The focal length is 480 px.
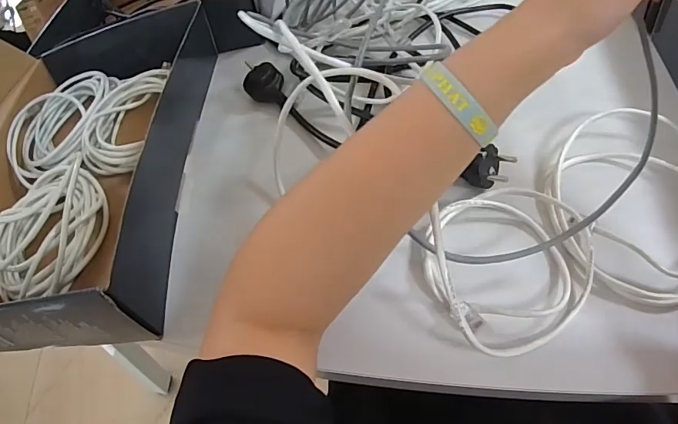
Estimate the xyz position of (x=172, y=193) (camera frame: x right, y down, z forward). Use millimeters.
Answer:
(-145, -17, 390)

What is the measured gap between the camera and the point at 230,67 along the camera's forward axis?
494 mm

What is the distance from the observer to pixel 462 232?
33.3cm

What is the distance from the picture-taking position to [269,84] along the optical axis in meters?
0.44

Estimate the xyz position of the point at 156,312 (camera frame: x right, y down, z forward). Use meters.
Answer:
(-0.138, 0.069, 0.328)

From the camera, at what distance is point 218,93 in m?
0.47

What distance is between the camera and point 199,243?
36.3cm

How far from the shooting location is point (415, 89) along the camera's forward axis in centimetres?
22.6

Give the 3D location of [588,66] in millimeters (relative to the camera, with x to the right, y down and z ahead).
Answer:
(233, -148, 400)

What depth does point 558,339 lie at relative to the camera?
28.1 centimetres

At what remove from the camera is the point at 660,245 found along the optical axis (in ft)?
0.97

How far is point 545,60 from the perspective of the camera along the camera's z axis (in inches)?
7.56
